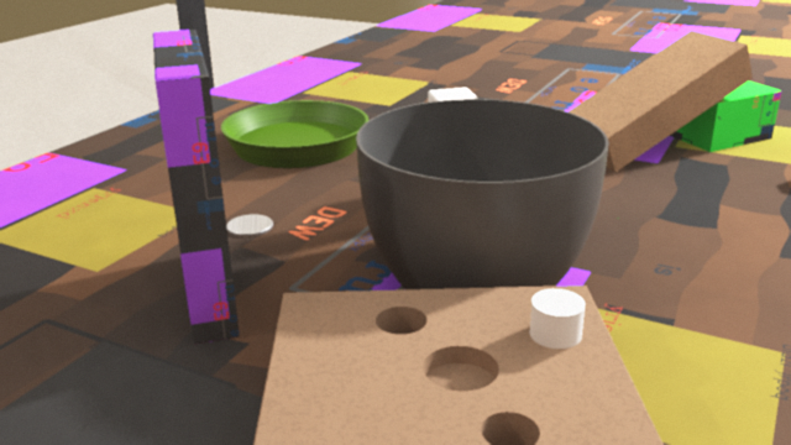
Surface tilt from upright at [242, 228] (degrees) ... 88 degrees
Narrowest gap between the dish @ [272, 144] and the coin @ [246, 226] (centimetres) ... 6.7 centimetres
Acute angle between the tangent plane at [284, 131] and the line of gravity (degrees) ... 90 degrees
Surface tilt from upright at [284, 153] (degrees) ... 24 degrees
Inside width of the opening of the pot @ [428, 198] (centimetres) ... 10.7 centimetres
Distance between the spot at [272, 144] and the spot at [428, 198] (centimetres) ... 24.3 centimetres
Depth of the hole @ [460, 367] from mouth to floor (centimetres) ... 0.7 centimetres
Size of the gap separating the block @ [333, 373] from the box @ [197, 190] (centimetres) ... 2.3 centimetres
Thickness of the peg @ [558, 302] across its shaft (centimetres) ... 1.8 centimetres
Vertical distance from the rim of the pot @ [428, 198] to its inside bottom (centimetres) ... 6.5 centimetres
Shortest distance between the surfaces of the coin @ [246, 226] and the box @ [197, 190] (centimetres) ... 1.7 centimetres
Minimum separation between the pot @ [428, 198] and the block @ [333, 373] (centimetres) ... 1.1 centimetres
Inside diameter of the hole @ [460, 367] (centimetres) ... 2.5 centimetres
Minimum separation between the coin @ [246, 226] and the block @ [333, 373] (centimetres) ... 10.7 centimetres
